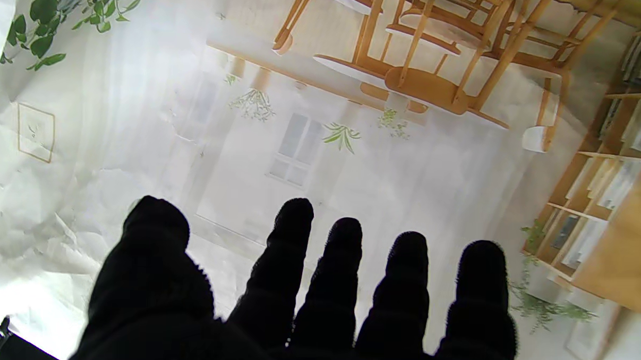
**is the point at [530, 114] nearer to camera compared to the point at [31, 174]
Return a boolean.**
true

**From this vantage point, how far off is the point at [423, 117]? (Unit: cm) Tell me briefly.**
Somewhere near 61.3 centimetres.

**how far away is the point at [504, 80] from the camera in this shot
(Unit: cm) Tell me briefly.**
Roughly 59.8 centimetres from the viewpoint.

